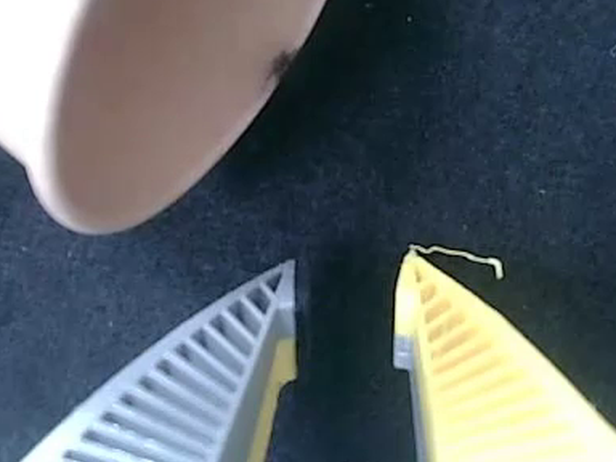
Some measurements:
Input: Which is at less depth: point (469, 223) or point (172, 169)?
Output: point (172, 169)
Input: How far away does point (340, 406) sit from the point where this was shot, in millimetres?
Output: about 139 mm
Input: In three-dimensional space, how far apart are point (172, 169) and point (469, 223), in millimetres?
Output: about 58 mm
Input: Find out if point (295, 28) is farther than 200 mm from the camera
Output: no
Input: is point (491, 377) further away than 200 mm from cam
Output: no
